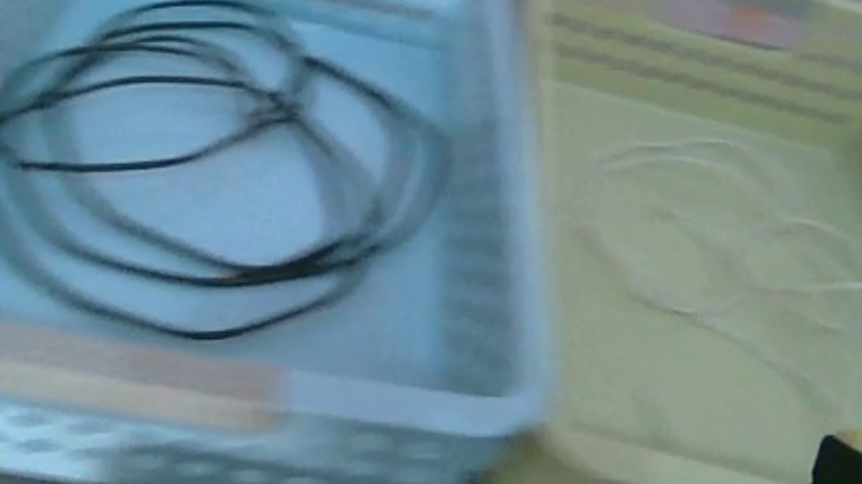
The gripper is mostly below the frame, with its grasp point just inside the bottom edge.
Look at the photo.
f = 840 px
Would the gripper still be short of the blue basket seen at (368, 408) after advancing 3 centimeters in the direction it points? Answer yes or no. Yes.
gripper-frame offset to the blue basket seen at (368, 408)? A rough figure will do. Left 1 centimeter, down 6 centimeters and forward 8 centimeters.
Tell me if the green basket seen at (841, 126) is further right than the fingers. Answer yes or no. Yes.
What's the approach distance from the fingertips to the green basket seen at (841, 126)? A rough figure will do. 35 centimeters.
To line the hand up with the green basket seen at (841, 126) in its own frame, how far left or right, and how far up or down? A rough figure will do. Right 24 centimeters and down 10 centimeters.
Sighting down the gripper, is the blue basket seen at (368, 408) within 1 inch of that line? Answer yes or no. No.
